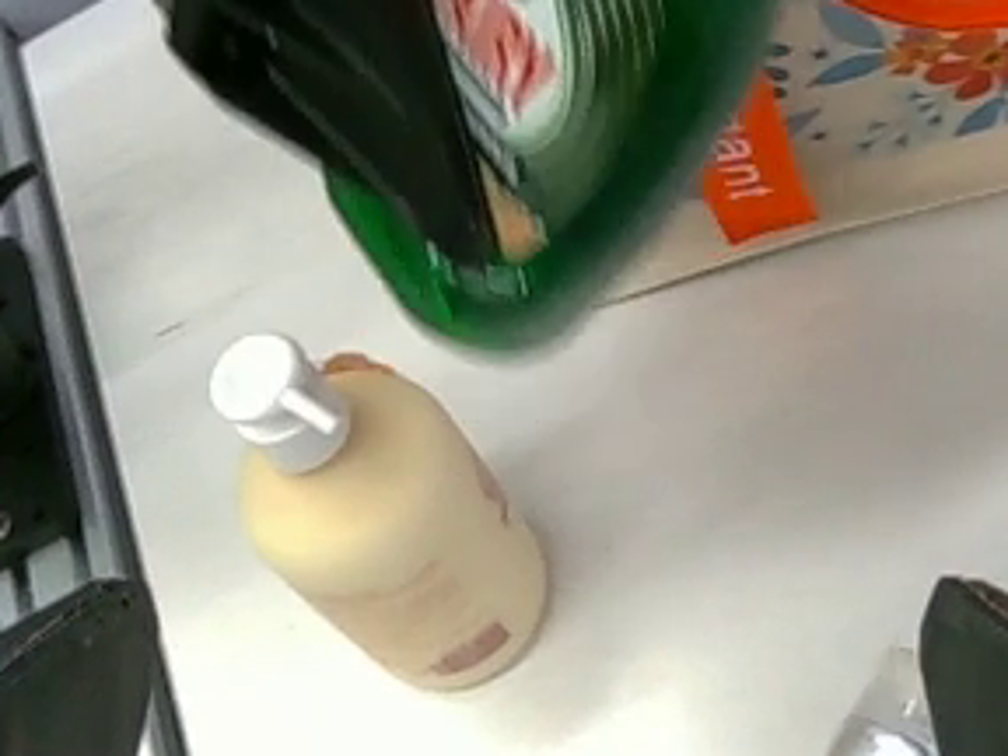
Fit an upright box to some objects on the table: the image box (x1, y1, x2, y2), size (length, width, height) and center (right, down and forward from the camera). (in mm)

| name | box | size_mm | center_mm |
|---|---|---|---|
| beige pump bottle | [210, 336, 550, 690] | [71, 52, 168] | [-35, 52, 457] |

